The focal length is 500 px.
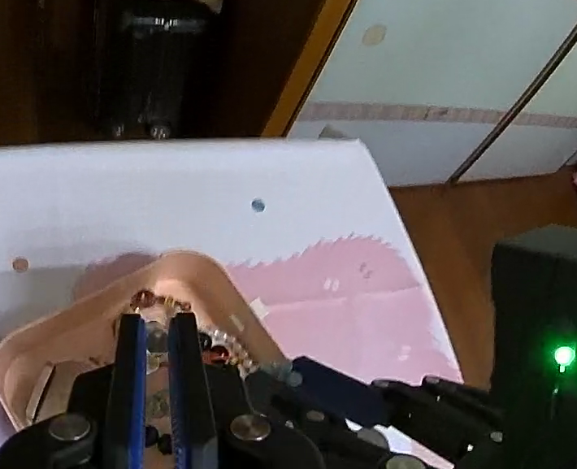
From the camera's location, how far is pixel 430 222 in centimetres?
153.8

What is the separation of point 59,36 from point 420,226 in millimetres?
1226

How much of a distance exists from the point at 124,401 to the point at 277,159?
0.417 meters

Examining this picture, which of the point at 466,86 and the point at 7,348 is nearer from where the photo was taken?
the point at 7,348

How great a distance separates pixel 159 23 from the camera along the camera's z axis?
0.949 meters

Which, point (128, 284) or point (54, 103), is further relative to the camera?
point (54, 103)

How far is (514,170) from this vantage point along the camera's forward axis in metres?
1.780

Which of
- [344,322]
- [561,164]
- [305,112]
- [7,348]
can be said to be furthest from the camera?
[561,164]

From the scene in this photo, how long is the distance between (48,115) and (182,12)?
0.512 m

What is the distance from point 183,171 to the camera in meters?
0.439

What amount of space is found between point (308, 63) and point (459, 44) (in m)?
0.388

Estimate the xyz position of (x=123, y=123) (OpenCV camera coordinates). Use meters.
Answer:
(-0.402, -0.278, 1.175)

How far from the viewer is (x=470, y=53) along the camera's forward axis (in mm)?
1048

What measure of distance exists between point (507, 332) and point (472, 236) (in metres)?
1.585

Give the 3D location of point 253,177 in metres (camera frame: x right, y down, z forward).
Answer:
(-0.032, -0.053, 0.467)

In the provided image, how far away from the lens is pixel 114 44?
39.23 inches

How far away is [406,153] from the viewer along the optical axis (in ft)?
4.483

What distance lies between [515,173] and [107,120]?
150.4 centimetres

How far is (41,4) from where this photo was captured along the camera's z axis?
1195 mm

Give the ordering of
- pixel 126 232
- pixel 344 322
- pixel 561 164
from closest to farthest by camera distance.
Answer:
pixel 126 232 → pixel 344 322 → pixel 561 164

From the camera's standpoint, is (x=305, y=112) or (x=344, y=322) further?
(x=305, y=112)

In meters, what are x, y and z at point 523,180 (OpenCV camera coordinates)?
(0.993, -0.198, 1.911)

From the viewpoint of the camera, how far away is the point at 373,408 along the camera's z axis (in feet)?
0.672
